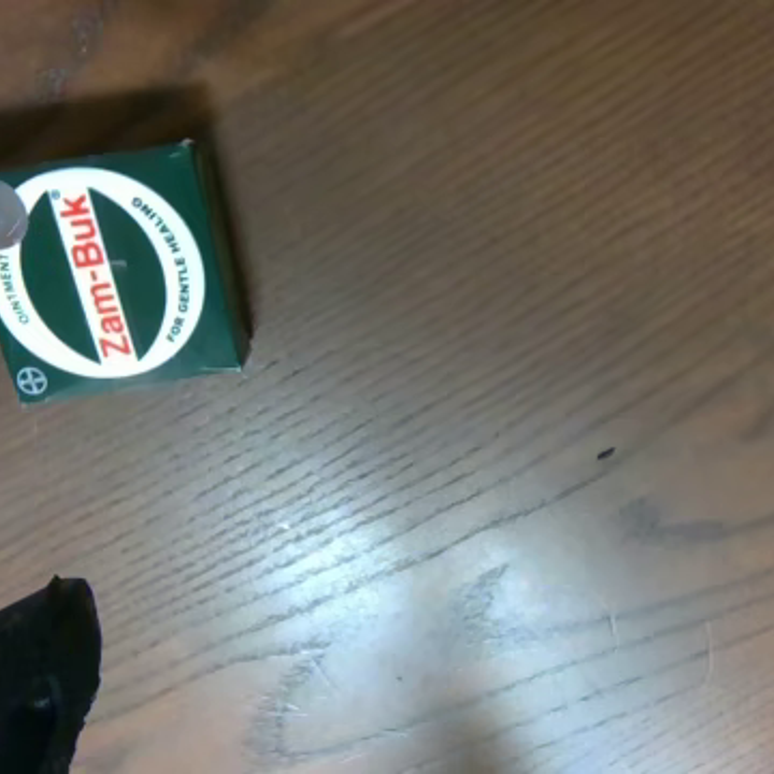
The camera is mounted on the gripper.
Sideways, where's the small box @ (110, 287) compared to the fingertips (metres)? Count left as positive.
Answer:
0.086
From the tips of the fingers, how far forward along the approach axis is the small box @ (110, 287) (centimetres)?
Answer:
10.2
